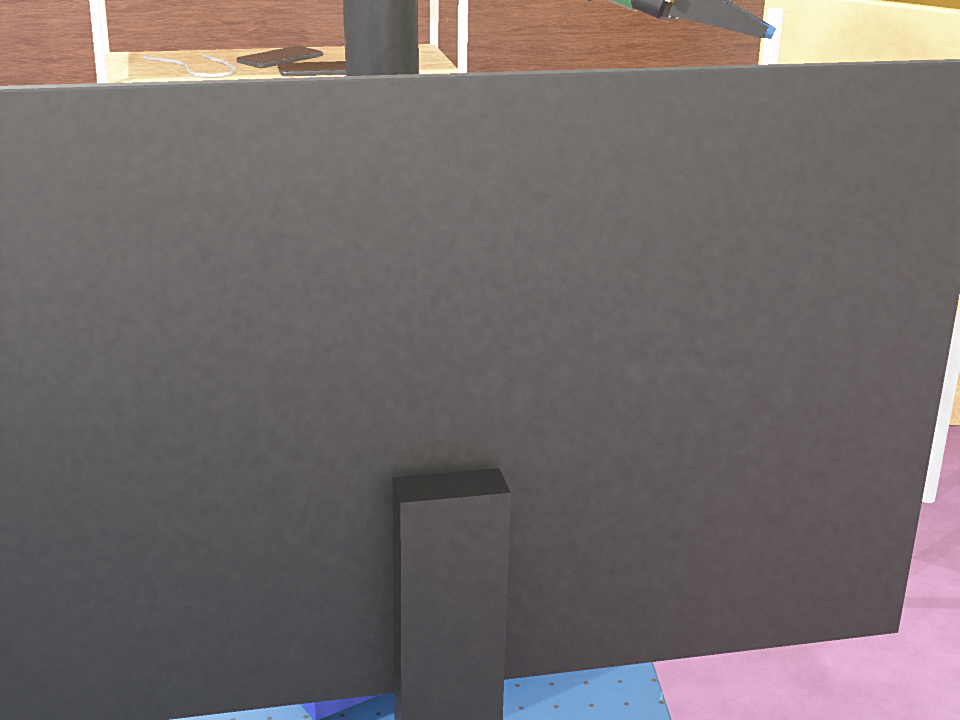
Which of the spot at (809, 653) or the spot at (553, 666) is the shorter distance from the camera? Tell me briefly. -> Going with the spot at (553, 666).
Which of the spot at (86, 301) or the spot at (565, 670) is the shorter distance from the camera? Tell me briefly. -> Going with the spot at (86, 301).
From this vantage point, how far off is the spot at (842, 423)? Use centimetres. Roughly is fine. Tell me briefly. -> Estimated at 73 centimeters.
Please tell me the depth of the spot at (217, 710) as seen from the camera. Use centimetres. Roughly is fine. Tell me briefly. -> The camera is 73 centimeters from the spot at (217, 710).
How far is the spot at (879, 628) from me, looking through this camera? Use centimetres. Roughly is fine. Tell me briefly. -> I'd estimate 80 centimeters.
